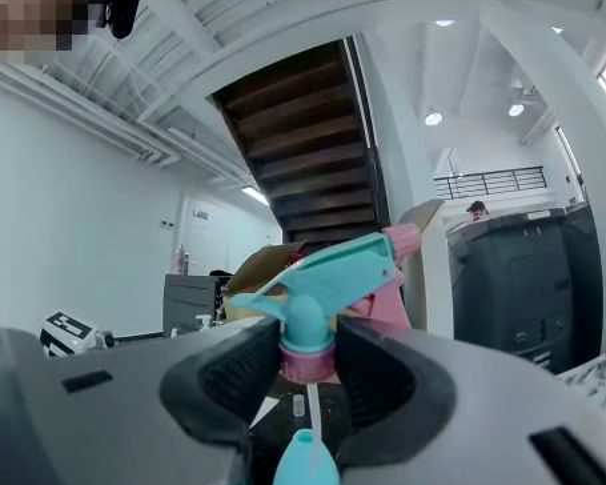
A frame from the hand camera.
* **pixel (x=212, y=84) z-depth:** 126.1 centimetres
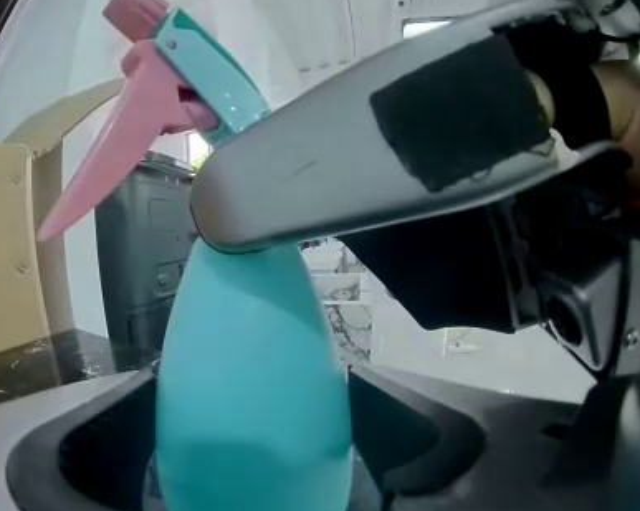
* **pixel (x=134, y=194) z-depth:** 69.5 centimetres
